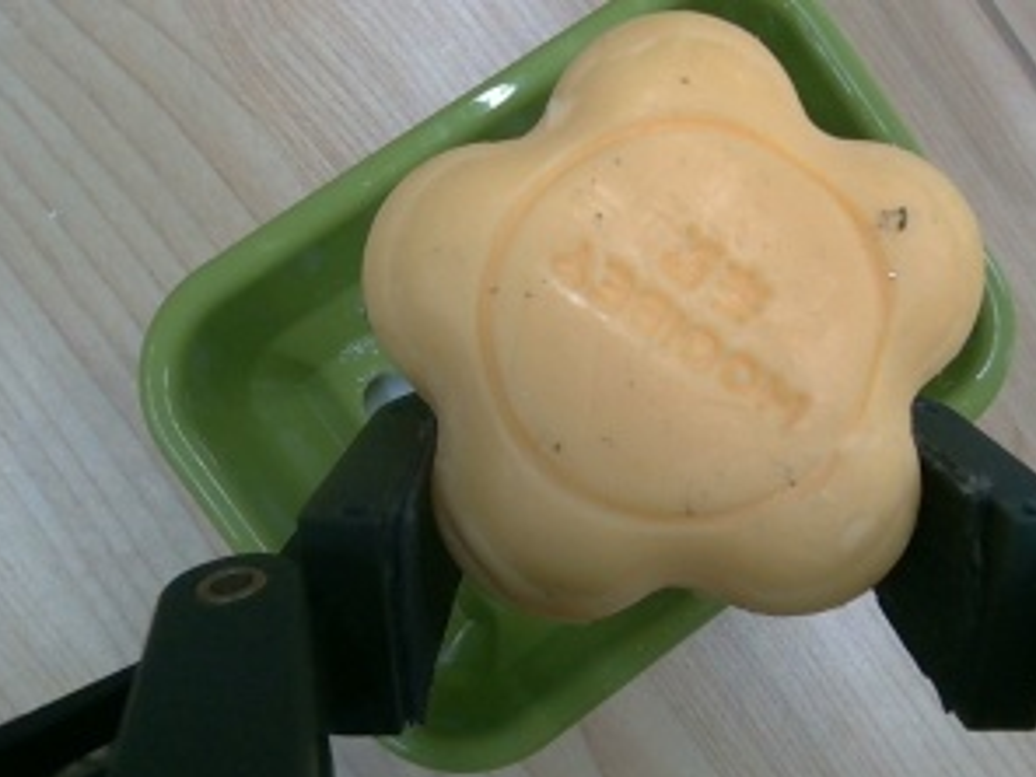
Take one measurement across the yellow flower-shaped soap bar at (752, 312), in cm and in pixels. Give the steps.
Physical size ≈ 5.9 cm
Edge pixels: (373, 324), (978, 305)
Size in the image = √((978 - 373)² + (324 - 305)²) = 605 px
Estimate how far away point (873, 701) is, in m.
0.160
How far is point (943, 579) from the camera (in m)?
0.078
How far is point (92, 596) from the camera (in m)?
0.146
